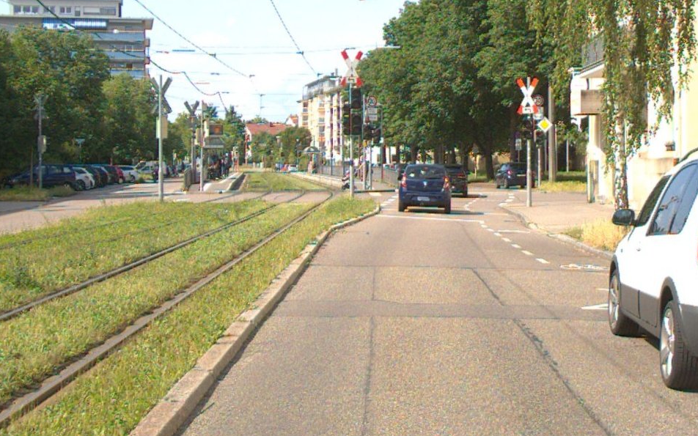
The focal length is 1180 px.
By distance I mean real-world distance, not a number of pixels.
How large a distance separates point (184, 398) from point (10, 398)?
1307 millimetres

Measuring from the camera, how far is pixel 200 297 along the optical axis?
521 inches

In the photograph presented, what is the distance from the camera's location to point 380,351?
31.7 feet

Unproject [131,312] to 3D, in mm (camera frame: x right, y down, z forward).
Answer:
(-2178, 902, 12084)

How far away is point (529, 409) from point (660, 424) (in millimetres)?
859

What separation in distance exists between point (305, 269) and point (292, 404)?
31.0 ft

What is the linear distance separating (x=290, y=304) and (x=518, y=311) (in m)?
2.45

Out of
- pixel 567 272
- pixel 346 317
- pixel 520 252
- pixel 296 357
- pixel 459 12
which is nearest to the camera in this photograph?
pixel 296 357

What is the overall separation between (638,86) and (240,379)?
1515 cm

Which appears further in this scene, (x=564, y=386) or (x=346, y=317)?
(x=346, y=317)

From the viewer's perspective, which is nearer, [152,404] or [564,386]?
[152,404]

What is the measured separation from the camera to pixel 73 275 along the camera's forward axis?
1602 cm

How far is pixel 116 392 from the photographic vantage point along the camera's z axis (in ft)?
25.6

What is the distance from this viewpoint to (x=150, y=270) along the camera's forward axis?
54.7ft

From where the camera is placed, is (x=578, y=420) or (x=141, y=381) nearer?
(x=578, y=420)

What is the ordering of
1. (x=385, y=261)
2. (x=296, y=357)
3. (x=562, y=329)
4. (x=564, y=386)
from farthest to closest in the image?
1. (x=385, y=261)
2. (x=562, y=329)
3. (x=296, y=357)
4. (x=564, y=386)

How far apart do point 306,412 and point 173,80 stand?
3646 cm

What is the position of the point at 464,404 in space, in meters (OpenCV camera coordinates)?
(0.74, 1.14, 7.61)

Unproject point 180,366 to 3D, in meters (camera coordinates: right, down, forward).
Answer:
(-1.20, 1.01, 8.59)

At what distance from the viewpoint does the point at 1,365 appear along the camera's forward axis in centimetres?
880

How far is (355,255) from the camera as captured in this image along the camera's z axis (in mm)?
19451

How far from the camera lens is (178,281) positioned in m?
15.1

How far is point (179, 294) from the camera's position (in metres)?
14.1
